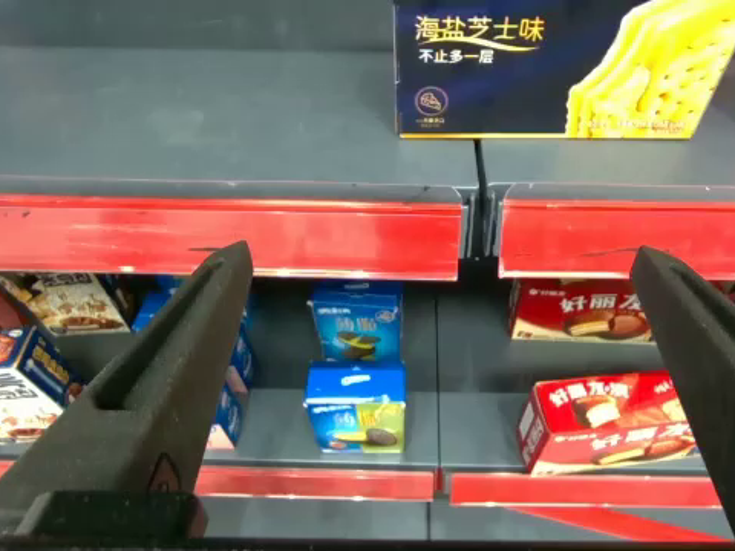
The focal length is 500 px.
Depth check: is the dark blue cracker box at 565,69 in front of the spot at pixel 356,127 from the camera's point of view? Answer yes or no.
yes
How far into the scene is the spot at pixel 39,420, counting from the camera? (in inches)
21.8 inches
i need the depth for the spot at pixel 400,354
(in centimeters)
59.9 centimeters
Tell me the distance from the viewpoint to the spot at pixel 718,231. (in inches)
9.2 inches
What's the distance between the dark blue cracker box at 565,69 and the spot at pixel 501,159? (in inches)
2.1 inches
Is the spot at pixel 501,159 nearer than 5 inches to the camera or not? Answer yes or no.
no
